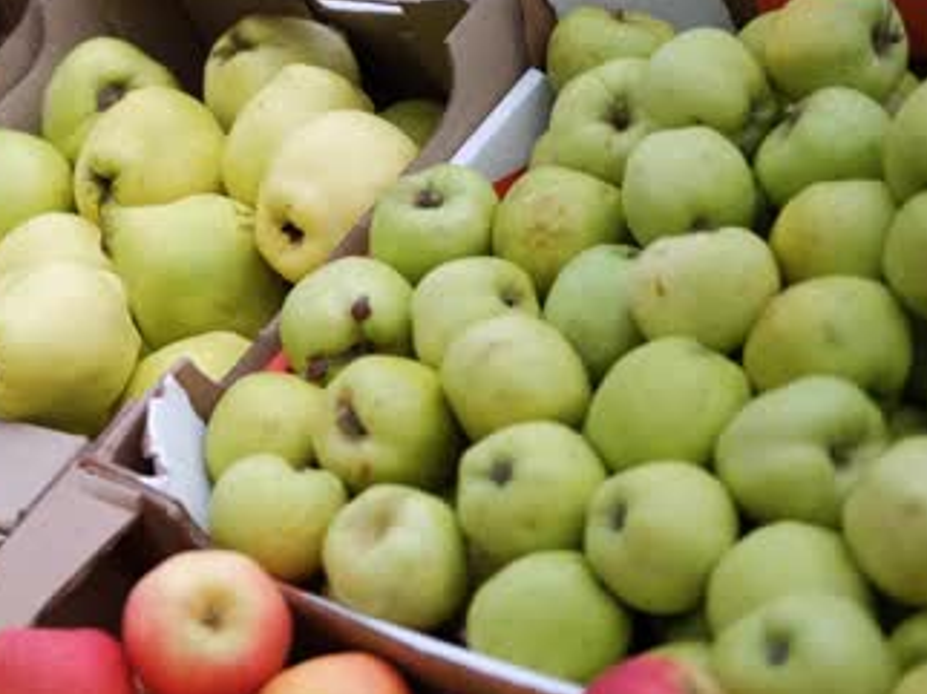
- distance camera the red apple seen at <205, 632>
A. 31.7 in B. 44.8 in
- B
